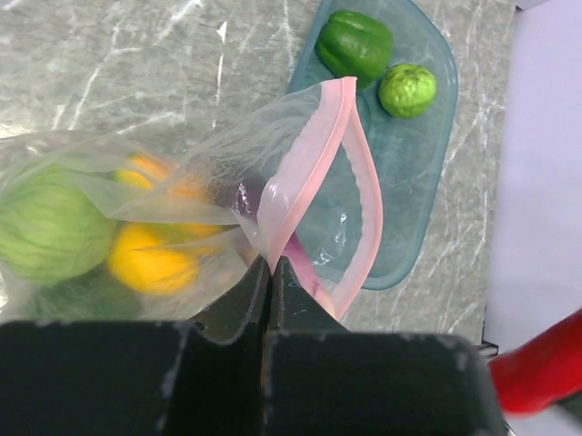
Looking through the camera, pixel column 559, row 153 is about 66.8cm away.
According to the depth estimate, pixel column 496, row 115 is 69.9cm from the camera.
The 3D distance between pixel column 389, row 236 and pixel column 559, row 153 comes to 40.4cm.
